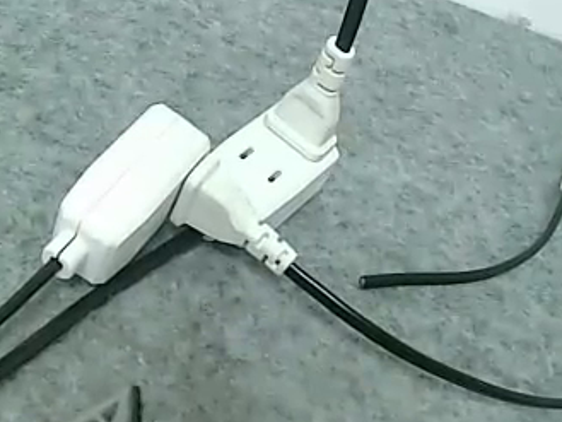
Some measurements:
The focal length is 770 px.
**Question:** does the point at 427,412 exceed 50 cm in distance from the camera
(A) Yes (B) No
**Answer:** B

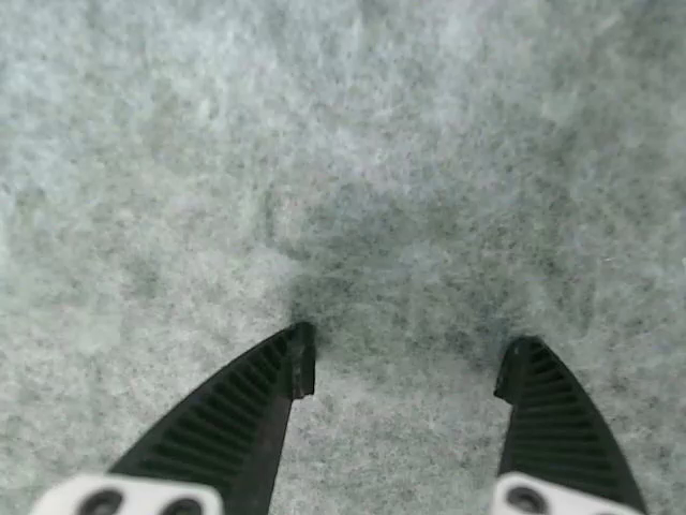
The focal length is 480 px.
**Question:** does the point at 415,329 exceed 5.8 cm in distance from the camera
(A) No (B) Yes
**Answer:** B

